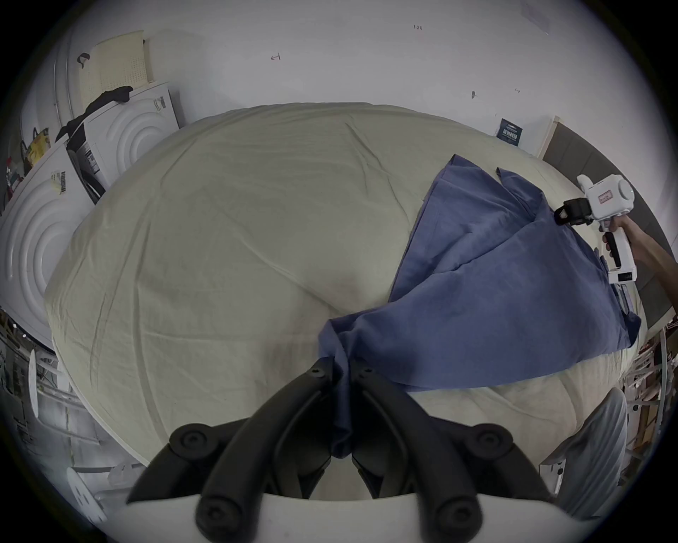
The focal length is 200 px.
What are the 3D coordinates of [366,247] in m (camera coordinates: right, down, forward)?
(0.026, -0.023, 0.188)

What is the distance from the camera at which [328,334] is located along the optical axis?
0.13 meters

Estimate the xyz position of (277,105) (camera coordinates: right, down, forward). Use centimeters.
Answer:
(-27.0, -72.8, 65.1)

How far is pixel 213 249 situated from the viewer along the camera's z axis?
0.18m

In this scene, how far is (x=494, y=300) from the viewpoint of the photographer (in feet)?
0.50

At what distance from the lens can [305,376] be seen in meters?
0.09

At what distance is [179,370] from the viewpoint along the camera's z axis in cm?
11.6

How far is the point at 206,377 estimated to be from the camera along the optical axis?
117mm

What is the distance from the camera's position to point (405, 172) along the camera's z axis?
0.901ft

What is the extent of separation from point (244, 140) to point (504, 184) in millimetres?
575

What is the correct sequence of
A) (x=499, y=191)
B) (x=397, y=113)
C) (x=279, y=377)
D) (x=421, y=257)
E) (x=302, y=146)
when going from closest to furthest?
(x=279, y=377) → (x=421, y=257) → (x=499, y=191) → (x=302, y=146) → (x=397, y=113)

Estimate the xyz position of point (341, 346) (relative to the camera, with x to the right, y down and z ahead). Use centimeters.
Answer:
(0.1, 4.6, 11.8)

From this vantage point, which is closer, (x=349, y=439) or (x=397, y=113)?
(x=349, y=439)

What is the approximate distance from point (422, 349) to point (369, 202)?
17.0 centimetres

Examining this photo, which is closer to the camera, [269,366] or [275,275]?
[269,366]

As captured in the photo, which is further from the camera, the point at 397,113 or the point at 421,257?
the point at 397,113

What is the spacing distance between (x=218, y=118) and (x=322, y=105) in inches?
18.00

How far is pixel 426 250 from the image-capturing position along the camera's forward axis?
18.5cm

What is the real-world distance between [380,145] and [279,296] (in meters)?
0.35

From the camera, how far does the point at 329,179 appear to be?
25.5 cm

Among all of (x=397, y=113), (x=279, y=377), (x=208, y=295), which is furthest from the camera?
(x=397, y=113)

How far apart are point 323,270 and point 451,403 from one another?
0.15m

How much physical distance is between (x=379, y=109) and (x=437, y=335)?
0.80 metres
